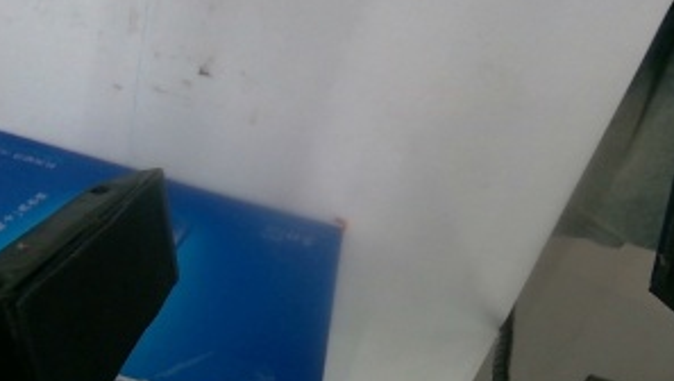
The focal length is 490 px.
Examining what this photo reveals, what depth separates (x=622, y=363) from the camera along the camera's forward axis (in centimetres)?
118.2

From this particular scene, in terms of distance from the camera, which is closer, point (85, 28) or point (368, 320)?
point (85, 28)

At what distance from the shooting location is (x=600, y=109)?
0.304 m

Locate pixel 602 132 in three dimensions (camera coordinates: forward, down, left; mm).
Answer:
(310, -38, -173)

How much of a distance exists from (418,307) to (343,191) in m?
0.112

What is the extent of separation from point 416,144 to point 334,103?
2.36 inches

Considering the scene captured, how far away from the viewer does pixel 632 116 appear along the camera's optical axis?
41.3cm

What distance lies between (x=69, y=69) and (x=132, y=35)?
49mm

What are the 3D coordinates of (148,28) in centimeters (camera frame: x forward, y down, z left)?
(30.2, -9.9, 11.4)

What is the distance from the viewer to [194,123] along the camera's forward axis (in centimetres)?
32.6

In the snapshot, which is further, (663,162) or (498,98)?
(663,162)

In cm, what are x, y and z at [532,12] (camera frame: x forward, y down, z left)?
(28.2, -10.6, -11.6)

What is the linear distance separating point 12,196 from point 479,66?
27.8cm

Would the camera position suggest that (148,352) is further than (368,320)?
No

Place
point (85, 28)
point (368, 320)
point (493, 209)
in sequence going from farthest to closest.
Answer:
point (368, 320), point (493, 209), point (85, 28)

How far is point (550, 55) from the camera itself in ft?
0.958

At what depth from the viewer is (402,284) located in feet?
1.213

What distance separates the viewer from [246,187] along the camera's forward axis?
1.127 feet

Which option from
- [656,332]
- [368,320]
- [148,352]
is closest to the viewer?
[148,352]

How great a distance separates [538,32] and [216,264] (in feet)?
0.759

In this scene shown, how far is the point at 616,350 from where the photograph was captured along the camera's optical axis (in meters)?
1.166

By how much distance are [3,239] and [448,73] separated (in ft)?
0.837

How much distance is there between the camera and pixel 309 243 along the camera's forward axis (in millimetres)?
321
